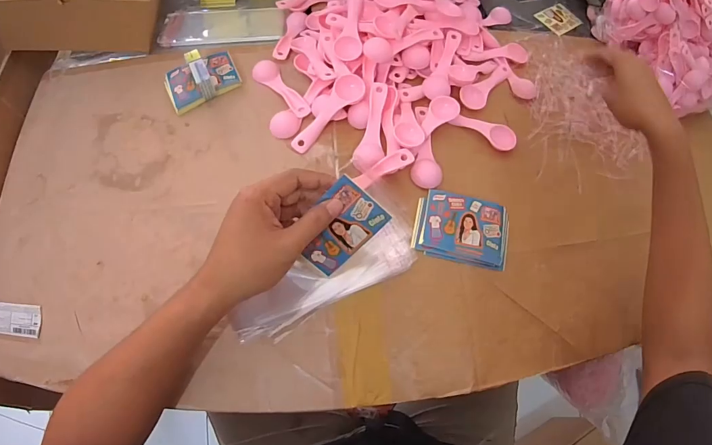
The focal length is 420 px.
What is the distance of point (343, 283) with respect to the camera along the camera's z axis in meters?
0.411

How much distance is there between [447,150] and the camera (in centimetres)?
47.2

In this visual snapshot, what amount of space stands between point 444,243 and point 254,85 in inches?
11.79

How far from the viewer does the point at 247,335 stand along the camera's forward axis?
15.20 inches

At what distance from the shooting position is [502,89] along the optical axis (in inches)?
20.25

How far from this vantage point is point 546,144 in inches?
19.14

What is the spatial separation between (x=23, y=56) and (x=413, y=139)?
2.114 feet

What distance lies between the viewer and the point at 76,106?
0.469 meters

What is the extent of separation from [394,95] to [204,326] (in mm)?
326

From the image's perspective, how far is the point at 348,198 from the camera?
1.216 ft

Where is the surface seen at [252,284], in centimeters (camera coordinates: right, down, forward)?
(-8.4, 5.2, 33.1)

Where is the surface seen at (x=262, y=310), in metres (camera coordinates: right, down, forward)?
(-0.093, 0.091, 0.409)

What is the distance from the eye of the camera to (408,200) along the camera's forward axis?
44.7cm

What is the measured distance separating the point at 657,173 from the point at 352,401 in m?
0.385

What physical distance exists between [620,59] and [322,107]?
362 mm

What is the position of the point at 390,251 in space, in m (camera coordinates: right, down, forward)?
(0.035, 0.030, 0.427)

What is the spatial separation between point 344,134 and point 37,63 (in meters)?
0.526

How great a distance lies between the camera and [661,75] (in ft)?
1.530
